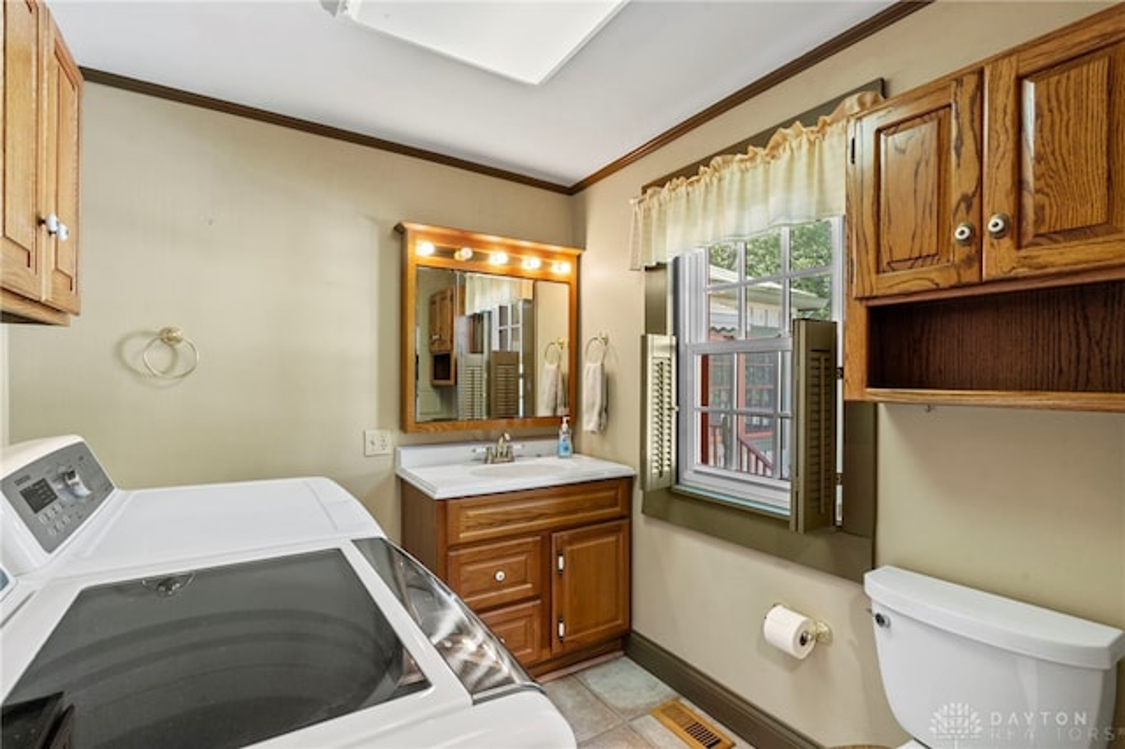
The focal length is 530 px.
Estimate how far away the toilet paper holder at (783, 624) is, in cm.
173.3
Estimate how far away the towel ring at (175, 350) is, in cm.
201.6
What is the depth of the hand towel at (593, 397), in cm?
268.2
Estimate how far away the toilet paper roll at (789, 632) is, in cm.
173.0
